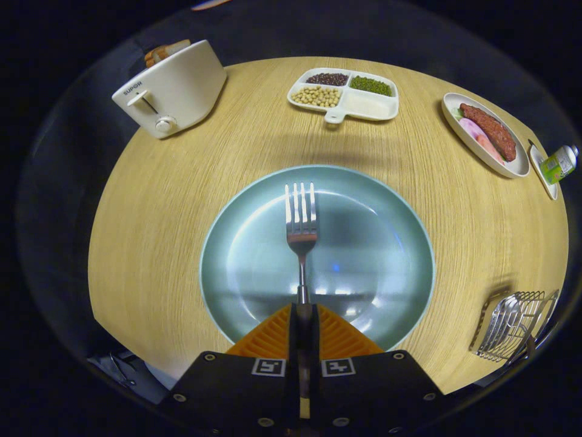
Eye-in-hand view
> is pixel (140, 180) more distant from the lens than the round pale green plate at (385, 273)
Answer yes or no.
yes
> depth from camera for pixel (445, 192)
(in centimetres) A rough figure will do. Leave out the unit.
18
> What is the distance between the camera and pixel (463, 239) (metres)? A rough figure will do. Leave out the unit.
0.16
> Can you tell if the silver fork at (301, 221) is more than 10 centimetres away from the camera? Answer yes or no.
yes
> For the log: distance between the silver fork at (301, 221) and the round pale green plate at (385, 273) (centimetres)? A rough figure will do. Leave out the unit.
10
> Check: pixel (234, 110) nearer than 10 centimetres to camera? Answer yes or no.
no
